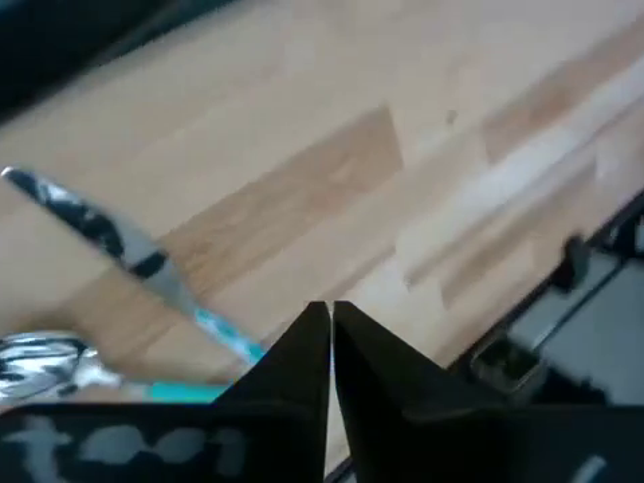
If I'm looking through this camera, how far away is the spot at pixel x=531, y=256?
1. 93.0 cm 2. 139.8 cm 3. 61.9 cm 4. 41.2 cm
4
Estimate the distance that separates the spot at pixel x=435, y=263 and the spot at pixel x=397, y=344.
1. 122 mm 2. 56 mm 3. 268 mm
3
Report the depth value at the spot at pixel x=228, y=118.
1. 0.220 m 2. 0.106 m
1
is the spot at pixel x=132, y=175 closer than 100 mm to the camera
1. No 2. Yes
1
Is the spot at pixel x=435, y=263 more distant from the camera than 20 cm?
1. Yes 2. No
1
